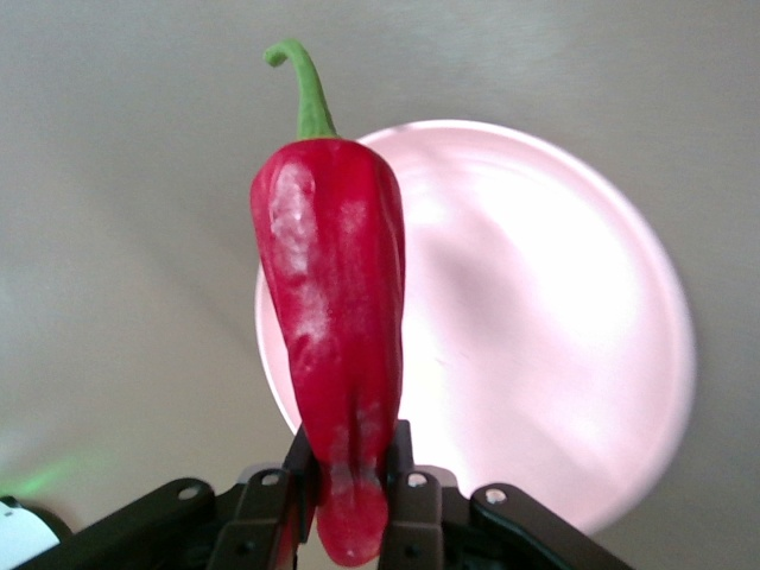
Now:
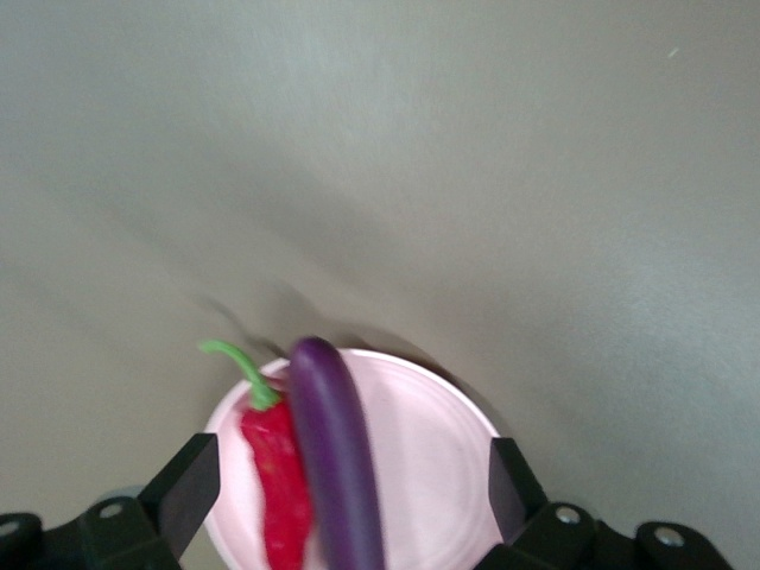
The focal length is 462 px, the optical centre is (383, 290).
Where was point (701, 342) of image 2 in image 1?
out of view
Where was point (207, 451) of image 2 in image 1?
on the gripper
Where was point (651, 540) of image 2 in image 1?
on the gripper
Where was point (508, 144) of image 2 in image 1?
out of view
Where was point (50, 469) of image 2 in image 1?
[143, 316]
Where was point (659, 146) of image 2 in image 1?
out of view
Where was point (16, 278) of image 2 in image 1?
[115, 105]
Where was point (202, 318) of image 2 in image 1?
[281, 129]
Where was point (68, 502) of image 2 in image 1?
[158, 353]
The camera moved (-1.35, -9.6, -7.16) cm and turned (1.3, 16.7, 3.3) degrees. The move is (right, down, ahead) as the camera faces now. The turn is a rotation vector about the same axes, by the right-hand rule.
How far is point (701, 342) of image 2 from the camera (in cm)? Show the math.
Match in image 1: out of view, so can't triangulate
Estimated depth ≈ 25.6 cm
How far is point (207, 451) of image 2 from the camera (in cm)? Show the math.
Match in image 1: it moves with the camera, so can't triangulate
Estimated depth ≈ 14.1 cm
